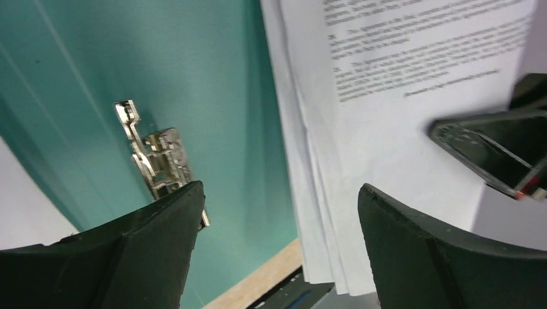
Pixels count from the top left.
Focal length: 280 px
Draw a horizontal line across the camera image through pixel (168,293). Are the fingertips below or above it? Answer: Above.
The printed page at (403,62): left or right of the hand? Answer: Right.
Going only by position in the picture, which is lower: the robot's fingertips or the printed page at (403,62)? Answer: The robot's fingertips.
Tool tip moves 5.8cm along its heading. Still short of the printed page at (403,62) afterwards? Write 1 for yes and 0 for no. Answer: 1
